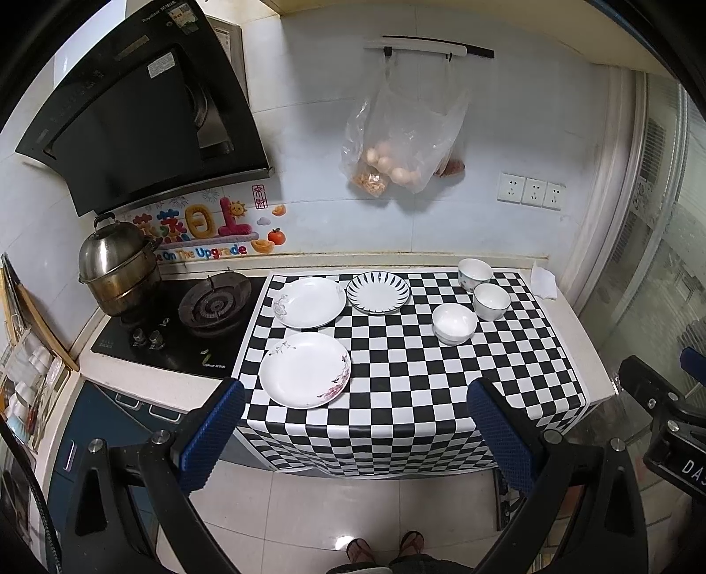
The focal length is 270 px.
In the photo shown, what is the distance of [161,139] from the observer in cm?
40.9

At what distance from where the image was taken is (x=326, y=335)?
636 mm

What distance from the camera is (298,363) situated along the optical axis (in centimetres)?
61.4

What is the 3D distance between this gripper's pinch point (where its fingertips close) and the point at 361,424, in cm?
42.6

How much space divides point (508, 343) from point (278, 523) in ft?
3.841

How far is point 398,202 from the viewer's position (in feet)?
2.473

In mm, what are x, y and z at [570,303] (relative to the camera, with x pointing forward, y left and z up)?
(762, -797, -17)

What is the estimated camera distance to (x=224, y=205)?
77.6 cm

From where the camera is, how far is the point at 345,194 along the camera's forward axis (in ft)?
2.450

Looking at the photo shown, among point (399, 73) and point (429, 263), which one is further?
point (429, 263)

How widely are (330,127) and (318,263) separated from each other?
44.8 cm

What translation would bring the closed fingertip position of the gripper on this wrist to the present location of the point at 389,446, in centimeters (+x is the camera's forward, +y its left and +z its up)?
(38.2, -7.5, -28.0)

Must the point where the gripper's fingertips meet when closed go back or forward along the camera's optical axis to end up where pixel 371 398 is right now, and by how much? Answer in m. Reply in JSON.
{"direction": "forward", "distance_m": 0.411}

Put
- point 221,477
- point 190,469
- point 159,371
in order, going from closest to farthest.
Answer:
1. point 190,469
2. point 159,371
3. point 221,477

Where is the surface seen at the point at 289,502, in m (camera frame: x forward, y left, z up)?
(0.935, 0.292, -0.914)

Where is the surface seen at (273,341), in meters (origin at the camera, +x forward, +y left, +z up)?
(0.668, 0.207, -0.112)

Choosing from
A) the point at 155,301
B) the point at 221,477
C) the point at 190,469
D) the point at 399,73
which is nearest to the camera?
the point at 190,469

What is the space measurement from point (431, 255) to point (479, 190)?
270 millimetres

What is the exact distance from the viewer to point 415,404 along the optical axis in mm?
521

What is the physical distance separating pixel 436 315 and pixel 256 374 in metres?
0.459

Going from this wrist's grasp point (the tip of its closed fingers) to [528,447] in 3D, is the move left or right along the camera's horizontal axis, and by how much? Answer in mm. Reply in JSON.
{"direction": "right", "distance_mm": 54}

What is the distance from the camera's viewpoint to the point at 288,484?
1002 millimetres

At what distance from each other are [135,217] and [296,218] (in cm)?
70.2

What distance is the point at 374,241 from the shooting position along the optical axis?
852mm

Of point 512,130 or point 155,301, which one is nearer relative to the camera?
point 512,130

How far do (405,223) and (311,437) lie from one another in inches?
25.50

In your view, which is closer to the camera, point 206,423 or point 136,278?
point 206,423
